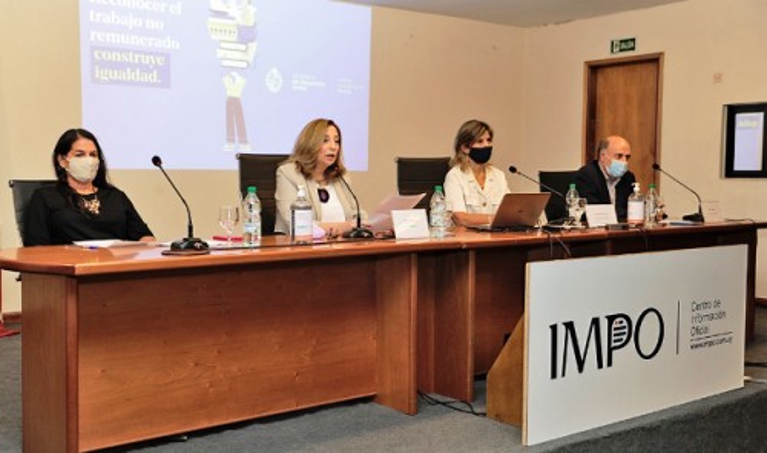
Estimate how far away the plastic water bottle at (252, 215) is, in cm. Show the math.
Opposite edges: (252, 185), (252, 246)
Real span across the view ≈ 19.3 cm
Apparent span = 246 - 185 = 61 px
Focal length ≈ 820 px
Depth = focal length * real span / apparent span = 820 * 19.3 / 61 = 259.4 cm
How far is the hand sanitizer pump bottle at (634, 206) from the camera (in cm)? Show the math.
Opposite edges: (636, 182), (636, 225)
Real span across the view ≈ 18.8 cm
Apparent span = 225 - 182 = 43 px
Depth = focal length * real span / apparent span = 820 * 18.8 / 43 = 358.5 cm
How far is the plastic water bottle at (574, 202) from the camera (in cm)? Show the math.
Opposite edges: (572, 183), (576, 226)
Real span across the view ≈ 18.6 cm
Apparent span = sqrt((576 - 572)^2 + (226 - 183)^2) = 43 px
Depth = focal length * real span / apparent span = 820 * 18.6 / 43 = 354.7 cm
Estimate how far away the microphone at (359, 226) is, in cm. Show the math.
Opposite edges: (342, 176), (347, 238)
Real span across the view ≈ 21.4 cm
Apparent span = sqrt((347 - 342)^2 + (238 - 176)^2) = 62 px
Depth = focal length * real span / apparent span = 820 * 21.4 / 62 = 283.0 cm
